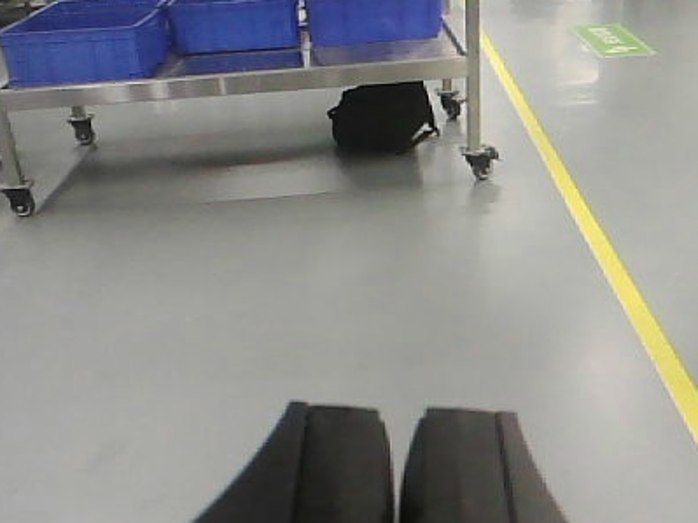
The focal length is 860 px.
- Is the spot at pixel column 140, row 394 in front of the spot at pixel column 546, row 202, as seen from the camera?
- Yep.
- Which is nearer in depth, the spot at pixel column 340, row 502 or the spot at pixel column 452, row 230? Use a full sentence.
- Between the spot at pixel column 340, row 502 and the spot at pixel column 452, row 230, the lens is nearest to the spot at pixel column 340, row 502.
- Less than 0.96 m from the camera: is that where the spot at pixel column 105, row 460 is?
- Nope.
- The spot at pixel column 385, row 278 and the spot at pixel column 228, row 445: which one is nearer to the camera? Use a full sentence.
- Between the spot at pixel column 385, row 278 and the spot at pixel column 228, row 445, the lens is nearest to the spot at pixel column 228, row 445.
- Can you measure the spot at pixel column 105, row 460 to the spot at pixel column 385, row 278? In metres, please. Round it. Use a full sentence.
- The distance of the spot at pixel column 105, row 460 from the spot at pixel column 385, row 278 is about 0.8 m.
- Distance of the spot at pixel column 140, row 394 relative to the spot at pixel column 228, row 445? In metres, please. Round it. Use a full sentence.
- The direct distance between the spot at pixel column 228, row 445 and the spot at pixel column 140, row 394 works out to 0.3 m.
